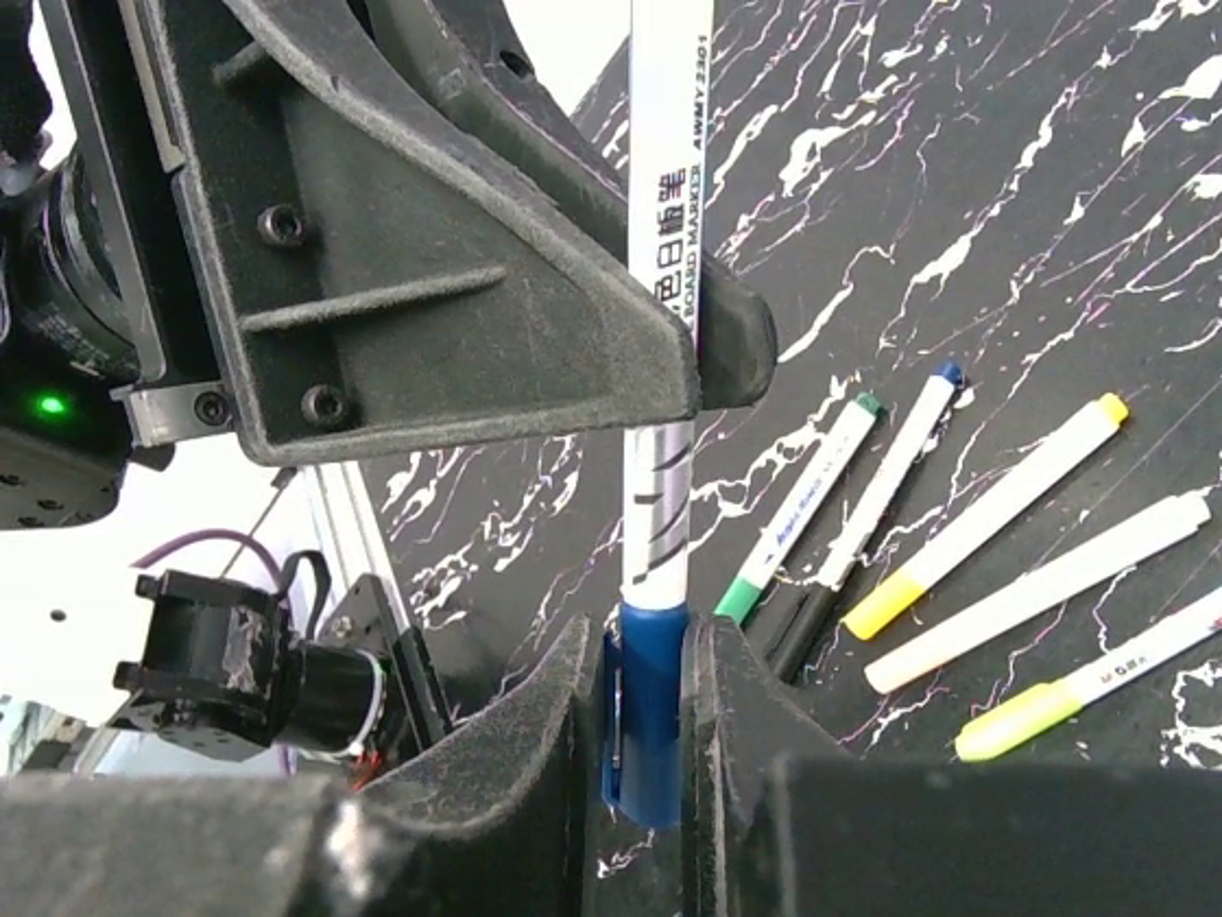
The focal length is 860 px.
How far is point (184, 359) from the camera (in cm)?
14.5
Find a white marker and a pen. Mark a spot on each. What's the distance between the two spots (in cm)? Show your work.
White marker: at (1175, 518), depth ≈ 26.2 cm
Pen: at (1039, 708), depth ≈ 26.8 cm
Difference across the image ≈ 7.1 cm
Depth difference = 26.8 − 26.2 = 0.6 cm
Distance = √(difference across the image² + depth difference²) = √(7.1² + 0.6²) = 7.1 cm
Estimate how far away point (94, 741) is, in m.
0.86
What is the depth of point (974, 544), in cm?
30.5
